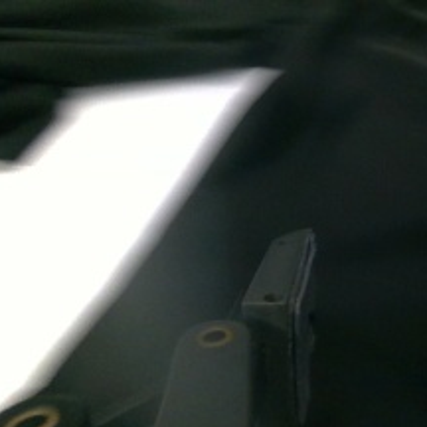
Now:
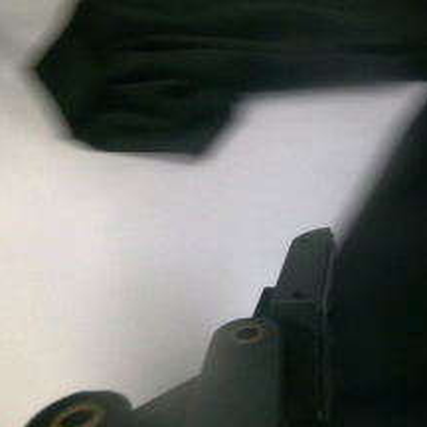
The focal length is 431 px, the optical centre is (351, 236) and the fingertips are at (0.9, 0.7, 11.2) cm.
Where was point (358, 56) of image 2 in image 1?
[188, 43]
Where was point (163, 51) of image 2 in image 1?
out of view
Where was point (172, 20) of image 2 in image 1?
out of view
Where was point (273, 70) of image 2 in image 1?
[98, 62]
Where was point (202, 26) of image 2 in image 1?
[10, 16]
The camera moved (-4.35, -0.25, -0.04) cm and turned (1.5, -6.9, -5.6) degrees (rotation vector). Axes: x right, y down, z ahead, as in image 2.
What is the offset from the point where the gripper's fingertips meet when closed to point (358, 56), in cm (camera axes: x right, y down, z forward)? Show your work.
Same point in image 1: (188, 43)
Lens distortion: small
Corrected for the turn = (188, 43) rotated by (-1.5, 6.9, 5.6) degrees = (264, 51)
Disparity in x = 264 - 358 = -94 px
Pixels from centre = 264 - 351 = -87 px
Depth = (focal length · move right - pixels from centre · move ahead) / disparity = (431 · (-4.35) - (-87) · (-0.04)) / (-94) = (-1874.85 - 3.48) / (-94) = -1878.33 / (-94) = 20.0 cm
Right of the camera = (x - centre x) · depth / focal length = (358 - 351) · 20.0 / 431 = 0.3 cm
Down from the camera = (y - centre y) · depth / focal length = (56 - 236) · 20.0 / 431 = -8.4 cm
Offset = (right, down, depth) - fingertips = (0.3, -8.4, 20.0) - (0.9, 0.7, 11.2) = (-0.6, -9.1, 8.8) cm
Between the fingers? no
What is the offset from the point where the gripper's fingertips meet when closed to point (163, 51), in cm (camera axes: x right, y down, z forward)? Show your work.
Same point in image 1: out of view, so can't triangulate
Depth by eye ≈ 20.0 cm
Right of the camera = (x - centre x) · depth / focal length = (163 - 351) · 20.0 / 431 = -8.7 cm
Down from the camera = (y - centre y) · depth / focal length = (51 - 236) · 20.0 / 431 = -8.6 cm
Offset = (right, down, depth) - fingertips = (-8.7, -8.6, 20.0) - (0.9, 0.7, 11.2) = (-9.6, -9.3, 8.8) cm
Between the fingers? no
